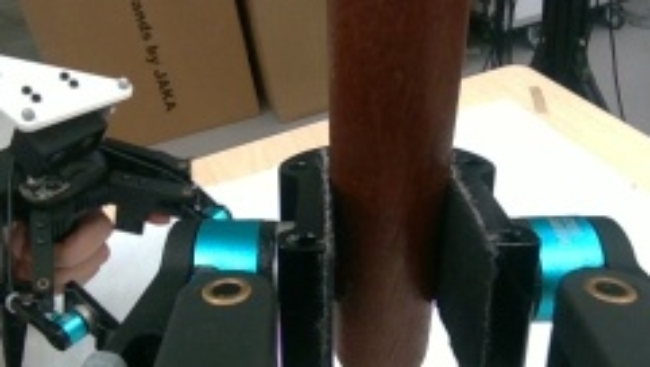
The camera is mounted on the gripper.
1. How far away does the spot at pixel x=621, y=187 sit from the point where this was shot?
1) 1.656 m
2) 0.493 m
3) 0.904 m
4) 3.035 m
2
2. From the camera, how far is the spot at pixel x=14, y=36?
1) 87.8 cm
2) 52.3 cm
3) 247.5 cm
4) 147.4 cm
3
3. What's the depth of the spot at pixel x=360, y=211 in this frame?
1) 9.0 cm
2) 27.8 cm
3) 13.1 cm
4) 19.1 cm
1
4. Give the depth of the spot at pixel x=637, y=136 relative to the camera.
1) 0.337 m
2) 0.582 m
2
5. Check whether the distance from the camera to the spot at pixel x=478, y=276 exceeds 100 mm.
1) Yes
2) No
2
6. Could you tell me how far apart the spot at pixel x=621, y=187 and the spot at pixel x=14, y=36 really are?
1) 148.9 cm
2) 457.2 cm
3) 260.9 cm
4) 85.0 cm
3
